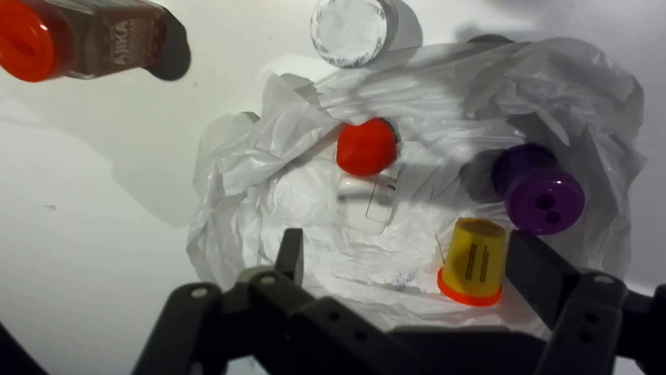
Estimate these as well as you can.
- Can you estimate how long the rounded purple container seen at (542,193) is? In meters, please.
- roughly 0.069m
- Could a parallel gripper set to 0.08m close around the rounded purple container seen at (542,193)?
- yes
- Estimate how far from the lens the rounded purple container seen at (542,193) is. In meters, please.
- roughly 0.239m
